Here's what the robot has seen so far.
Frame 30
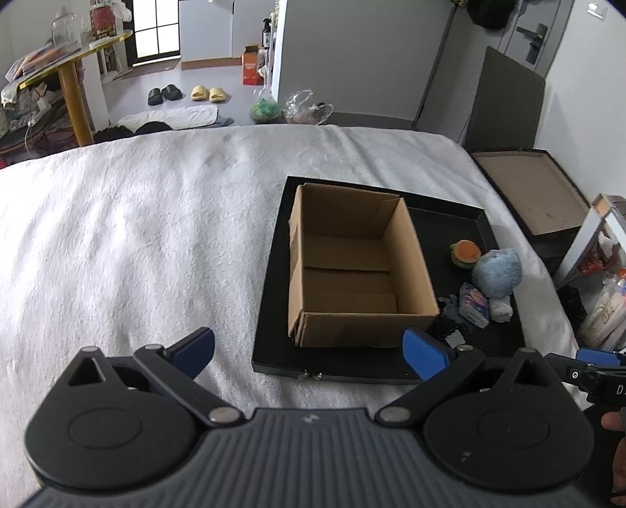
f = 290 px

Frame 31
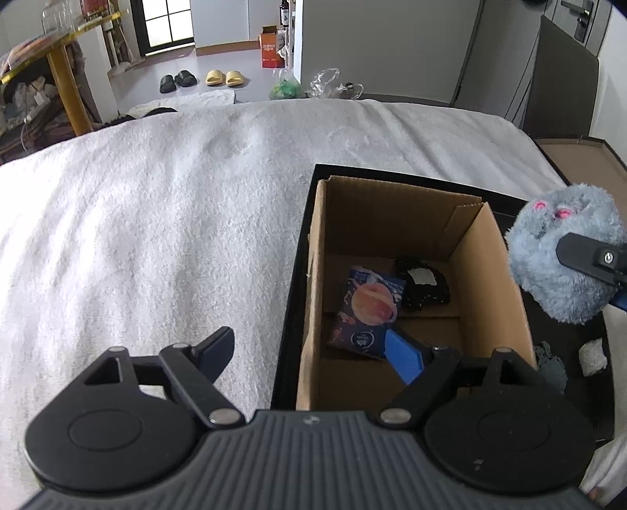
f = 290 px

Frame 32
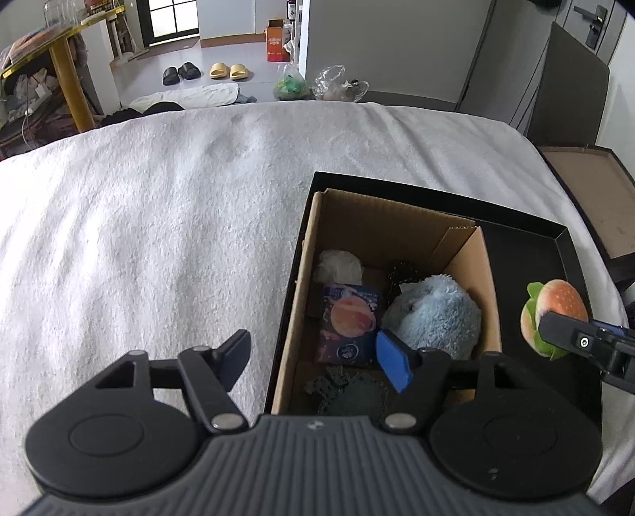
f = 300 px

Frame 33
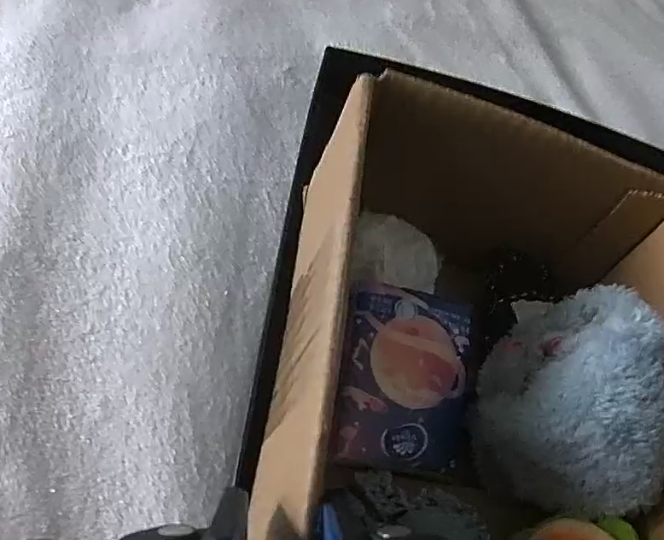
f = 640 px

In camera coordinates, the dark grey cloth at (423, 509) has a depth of two hundred two millimetres.
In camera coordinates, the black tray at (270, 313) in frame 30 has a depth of three hundred thirty-eight millimetres.
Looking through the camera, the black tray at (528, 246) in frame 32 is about three hundred thirty-two millimetres away.
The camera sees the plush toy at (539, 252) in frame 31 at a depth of one hundred twenty-three millimetres.
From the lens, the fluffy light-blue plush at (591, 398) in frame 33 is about one hundred seventy-nine millimetres away.
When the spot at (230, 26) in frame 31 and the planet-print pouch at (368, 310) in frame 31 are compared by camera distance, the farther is the spot at (230, 26) in frame 31.
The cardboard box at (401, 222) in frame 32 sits two hundred thirty-nine millimetres from the camera.
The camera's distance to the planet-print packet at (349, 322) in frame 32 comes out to two hundred thirty-four millimetres.
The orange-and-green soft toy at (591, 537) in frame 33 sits one hundred eighty-six millimetres from the camera.
